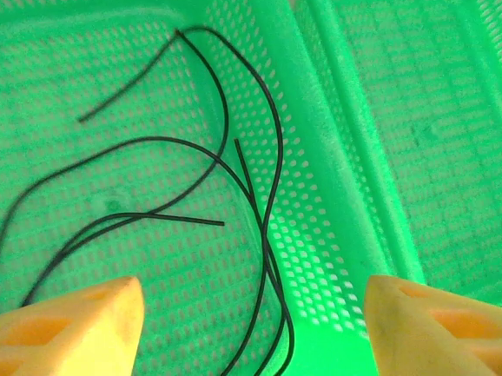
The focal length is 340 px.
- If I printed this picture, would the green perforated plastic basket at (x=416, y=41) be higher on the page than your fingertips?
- Yes.
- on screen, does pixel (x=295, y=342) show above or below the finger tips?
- Below.
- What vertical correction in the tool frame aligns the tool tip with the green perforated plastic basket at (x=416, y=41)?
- Up 0.039 m.
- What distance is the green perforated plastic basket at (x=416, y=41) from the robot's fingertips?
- 0.328 m.
